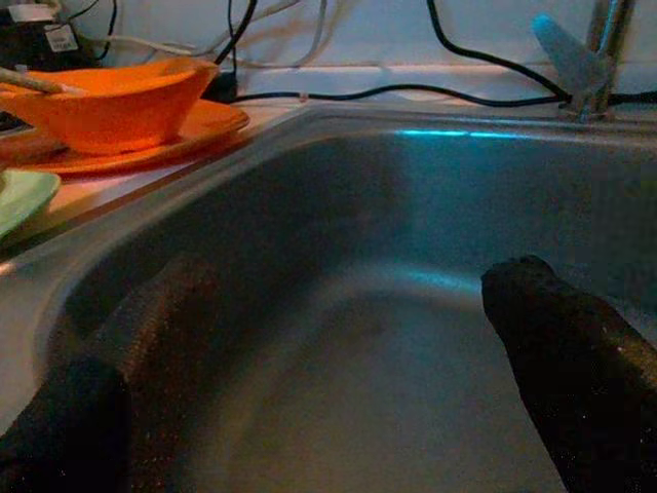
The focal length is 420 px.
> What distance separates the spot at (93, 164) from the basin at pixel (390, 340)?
Roughly 28.8 cm.
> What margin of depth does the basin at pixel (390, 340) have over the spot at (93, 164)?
Roughly 8.1 cm.
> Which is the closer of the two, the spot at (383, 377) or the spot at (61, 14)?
The spot at (383, 377).
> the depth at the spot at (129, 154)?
Roughly 34.6 cm.
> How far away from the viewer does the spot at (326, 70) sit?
Roughly 48.8 cm.
